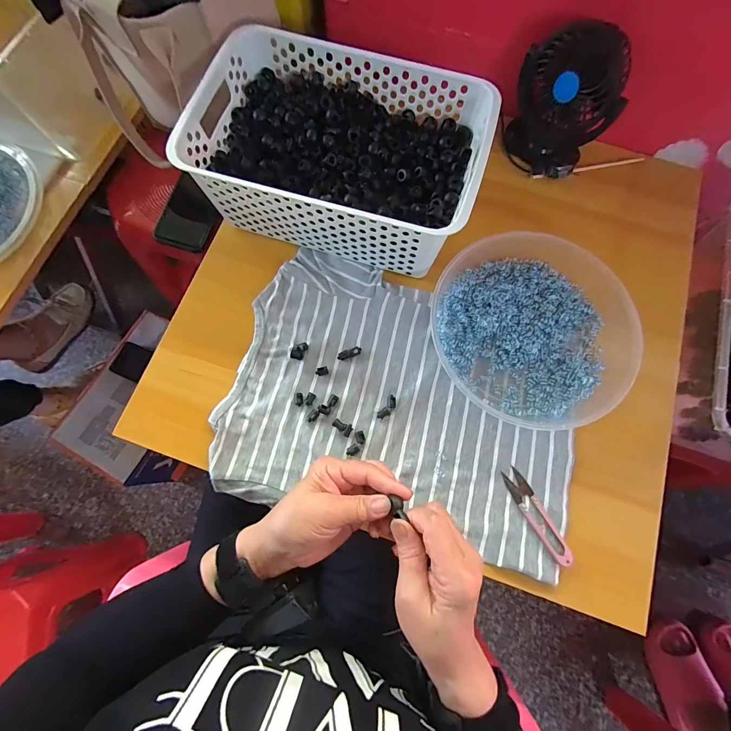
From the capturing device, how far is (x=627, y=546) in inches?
15.11

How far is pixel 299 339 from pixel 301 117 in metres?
0.266

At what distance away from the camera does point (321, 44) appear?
394 millimetres

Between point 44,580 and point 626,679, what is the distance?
4.091 ft

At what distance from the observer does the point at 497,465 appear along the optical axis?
0.385 meters

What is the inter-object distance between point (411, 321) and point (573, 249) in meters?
0.208

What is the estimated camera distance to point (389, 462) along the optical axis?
1.253ft

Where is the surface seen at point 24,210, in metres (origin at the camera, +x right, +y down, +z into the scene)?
(-0.487, -0.221, 0.498)

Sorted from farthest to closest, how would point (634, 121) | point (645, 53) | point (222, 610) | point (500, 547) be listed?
point (634, 121) > point (645, 53) > point (500, 547) > point (222, 610)

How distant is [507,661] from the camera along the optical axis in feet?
2.637

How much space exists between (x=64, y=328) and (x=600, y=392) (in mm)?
1113

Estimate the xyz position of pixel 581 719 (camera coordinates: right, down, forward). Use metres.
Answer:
(0.479, 0.785, 0.773)

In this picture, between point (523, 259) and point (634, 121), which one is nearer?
point (523, 259)

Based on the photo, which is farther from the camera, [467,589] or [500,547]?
[500,547]

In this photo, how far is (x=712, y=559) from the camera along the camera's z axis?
2.723 feet

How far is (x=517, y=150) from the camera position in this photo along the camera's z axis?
494 mm

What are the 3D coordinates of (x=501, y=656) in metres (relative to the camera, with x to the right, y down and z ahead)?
(0.312, 0.668, 0.802)

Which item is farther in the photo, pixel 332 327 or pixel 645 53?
pixel 645 53

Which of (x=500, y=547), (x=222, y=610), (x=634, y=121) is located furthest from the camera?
(x=634, y=121)

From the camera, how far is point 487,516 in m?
0.369

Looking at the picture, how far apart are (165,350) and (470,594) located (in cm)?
40.4

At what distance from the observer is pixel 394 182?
41.4cm
